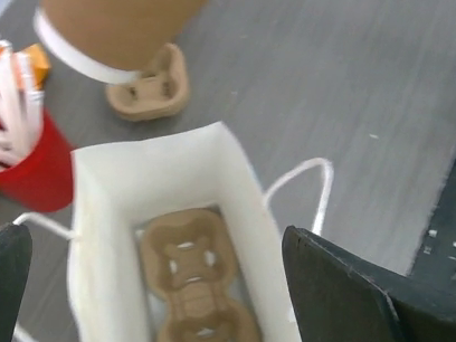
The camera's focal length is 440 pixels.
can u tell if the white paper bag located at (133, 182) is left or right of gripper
Pretty sure it's left.
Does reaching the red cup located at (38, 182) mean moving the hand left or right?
Left, I think.
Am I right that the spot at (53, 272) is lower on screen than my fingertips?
Yes.
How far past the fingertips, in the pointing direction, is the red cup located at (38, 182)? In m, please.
0.242m ahead.
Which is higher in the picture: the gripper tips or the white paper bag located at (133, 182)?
The white paper bag located at (133, 182) is higher in the picture.
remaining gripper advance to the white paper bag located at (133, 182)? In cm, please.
17.8cm from the fingertips.
